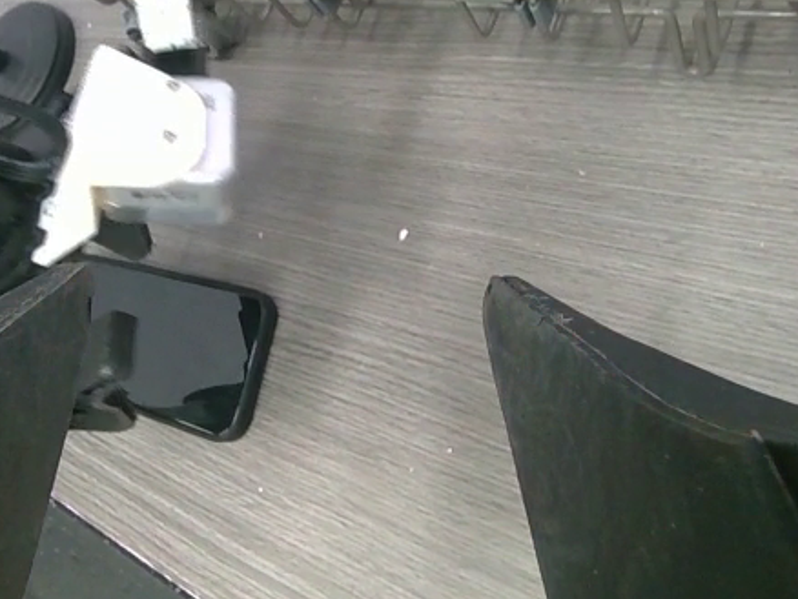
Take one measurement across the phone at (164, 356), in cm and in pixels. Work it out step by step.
Real span ≈ 7.4 cm
Edge pixels: (150, 417), (183, 275)
Apparent span = √((183 − 150)² + (417 − 275)²) = 146 px
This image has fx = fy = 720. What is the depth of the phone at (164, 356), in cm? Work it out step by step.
Distance = focal length × real span ÷ apparent span = 720 × 7.4 ÷ 146 = 36.5 cm
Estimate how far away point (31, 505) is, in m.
0.12
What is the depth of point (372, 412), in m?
0.31
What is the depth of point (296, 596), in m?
0.30
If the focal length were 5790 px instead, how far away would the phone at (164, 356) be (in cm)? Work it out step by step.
Distance = focal length × real span ÷ apparent span = 5790 × 7.4 ÷ 146 = 293.5 cm
